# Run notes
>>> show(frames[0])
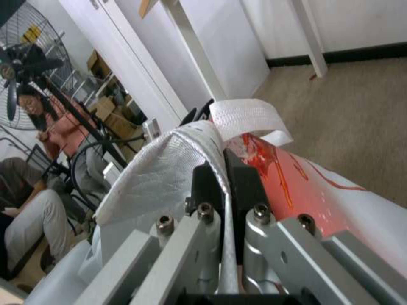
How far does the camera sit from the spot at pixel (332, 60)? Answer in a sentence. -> The spot at pixel (332, 60) has a depth from the camera of 104.5 cm.
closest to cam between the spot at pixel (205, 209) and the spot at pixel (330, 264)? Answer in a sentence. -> Checking the spot at pixel (205, 209) against the spot at pixel (330, 264), the one with less depth is the spot at pixel (330, 264).
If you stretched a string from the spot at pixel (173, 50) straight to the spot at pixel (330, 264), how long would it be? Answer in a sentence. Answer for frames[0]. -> The Euclidean distance from the spot at pixel (173, 50) to the spot at pixel (330, 264) measures 125.0 cm.
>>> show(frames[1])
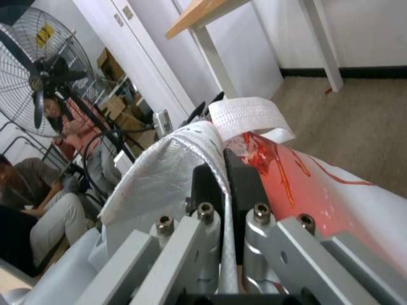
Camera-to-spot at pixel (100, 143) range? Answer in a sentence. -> From the look of it, the spot at pixel (100, 143) is 191.0 cm from the camera.
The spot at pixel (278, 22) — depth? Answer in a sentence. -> From the look of it, the spot at pixel (278, 22) is 124.9 cm from the camera.
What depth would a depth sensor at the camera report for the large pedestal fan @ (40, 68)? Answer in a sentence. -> In camera coordinates, the large pedestal fan @ (40, 68) has a depth of 106.8 cm.
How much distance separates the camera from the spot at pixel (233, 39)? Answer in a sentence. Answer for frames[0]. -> The scene depth at the spot at pixel (233, 39) is 132.4 cm.
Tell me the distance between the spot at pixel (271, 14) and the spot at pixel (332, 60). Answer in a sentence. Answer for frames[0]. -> The spot at pixel (271, 14) and the spot at pixel (332, 60) sit about 38.8 cm from each other.
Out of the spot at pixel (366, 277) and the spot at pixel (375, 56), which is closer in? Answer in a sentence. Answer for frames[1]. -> Depth-wise, of the spot at pixel (366, 277) and the spot at pixel (375, 56), the nearer is the spot at pixel (366, 277).
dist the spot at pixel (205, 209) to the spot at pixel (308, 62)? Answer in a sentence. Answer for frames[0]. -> A straight line from the spot at pixel (205, 209) to the spot at pixel (308, 62) would be 131.9 cm long.
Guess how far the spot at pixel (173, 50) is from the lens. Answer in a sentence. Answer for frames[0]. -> In camera coordinates, the spot at pixel (173, 50) has a depth of 119.7 cm.
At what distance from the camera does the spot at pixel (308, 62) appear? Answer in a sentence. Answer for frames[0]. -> The spot at pixel (308, 62) is at a depth of 118.7 cm.
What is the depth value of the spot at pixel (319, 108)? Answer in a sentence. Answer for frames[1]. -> The spot at pixel (319, 108) lies at roughly 110.0 cm from the camera.
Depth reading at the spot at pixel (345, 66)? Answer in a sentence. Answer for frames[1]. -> Along the camera's viewing axis, the spot at pixel (345, 66) is 105.5 cm out.
